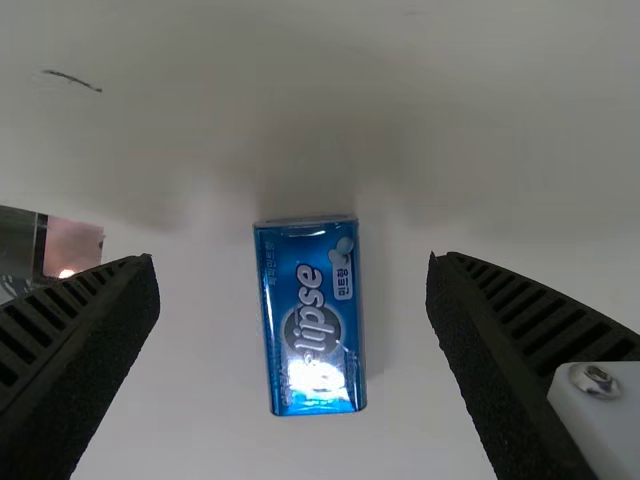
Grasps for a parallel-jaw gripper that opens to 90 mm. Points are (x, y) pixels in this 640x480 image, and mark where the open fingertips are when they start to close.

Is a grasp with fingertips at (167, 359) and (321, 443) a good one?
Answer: No

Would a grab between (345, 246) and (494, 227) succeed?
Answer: No

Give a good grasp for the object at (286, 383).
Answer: [[239, 314], [386, 303]]

